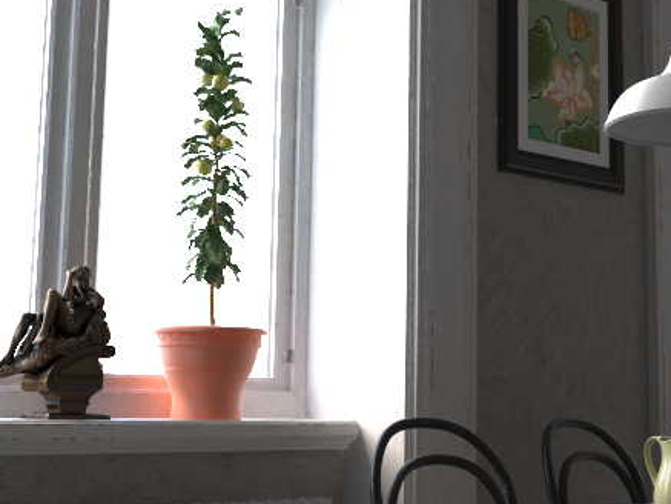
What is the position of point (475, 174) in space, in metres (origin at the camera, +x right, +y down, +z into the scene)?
(0.35, -0.19, 3.37)

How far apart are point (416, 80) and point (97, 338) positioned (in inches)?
39.1

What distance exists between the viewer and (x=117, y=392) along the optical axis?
3135 mm

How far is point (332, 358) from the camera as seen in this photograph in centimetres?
342

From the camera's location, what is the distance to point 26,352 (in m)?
2.89

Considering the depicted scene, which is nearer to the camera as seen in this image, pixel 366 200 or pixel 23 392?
pixel 23 392

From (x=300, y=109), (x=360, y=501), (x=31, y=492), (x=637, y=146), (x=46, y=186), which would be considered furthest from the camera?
(x=637, y=146)

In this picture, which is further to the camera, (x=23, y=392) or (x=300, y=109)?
(x=300, y=109)

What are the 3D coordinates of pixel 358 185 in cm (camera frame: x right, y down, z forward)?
(6, -17, 340)

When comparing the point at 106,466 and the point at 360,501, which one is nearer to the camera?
the point at 106,466

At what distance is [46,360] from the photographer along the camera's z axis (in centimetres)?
286

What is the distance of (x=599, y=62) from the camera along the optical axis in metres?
3.78

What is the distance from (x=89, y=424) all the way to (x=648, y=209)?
5.93ft

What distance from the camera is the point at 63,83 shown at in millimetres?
3130

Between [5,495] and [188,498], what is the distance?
0.44m

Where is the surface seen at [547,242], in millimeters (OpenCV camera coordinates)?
(563, -27, 3589)

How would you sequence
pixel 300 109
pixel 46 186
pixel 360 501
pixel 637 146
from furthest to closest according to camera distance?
pixel 637 146 > pixel 300 109 > pixel 360 501 > pixel 46 186

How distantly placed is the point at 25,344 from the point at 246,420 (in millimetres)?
533

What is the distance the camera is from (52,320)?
9.56 feet

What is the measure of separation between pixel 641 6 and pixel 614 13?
0.52 feet

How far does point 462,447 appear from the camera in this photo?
328 centimetres

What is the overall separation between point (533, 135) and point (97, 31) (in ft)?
3.83

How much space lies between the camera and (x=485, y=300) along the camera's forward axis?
342 centimetres
